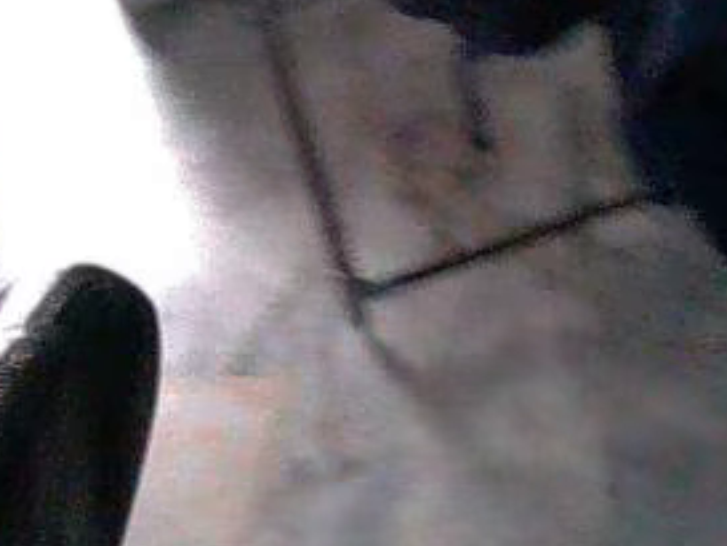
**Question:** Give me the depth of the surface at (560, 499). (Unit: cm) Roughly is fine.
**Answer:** 91 centimeters

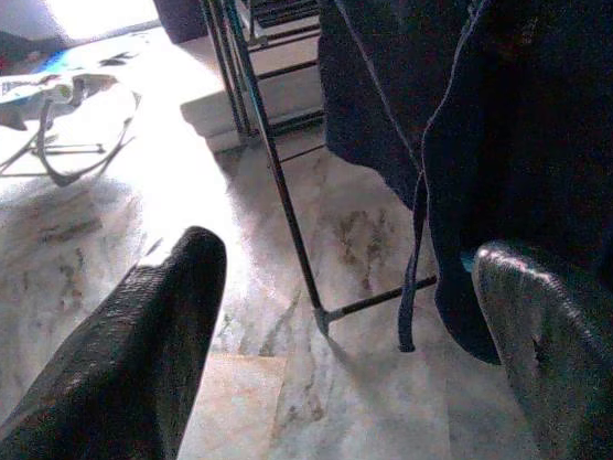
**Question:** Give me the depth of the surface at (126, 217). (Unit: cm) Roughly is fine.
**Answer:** 131 centimeters

